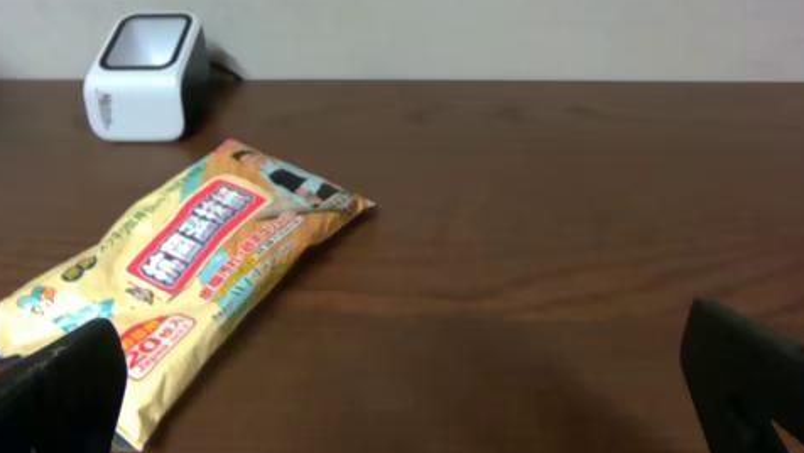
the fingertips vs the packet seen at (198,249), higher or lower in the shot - Lower
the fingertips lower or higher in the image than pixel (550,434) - Higher
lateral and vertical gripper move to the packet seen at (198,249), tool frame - Left 10.9 centimeters, down 10.3 centimeters
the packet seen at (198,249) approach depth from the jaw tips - 18.7 centimeters
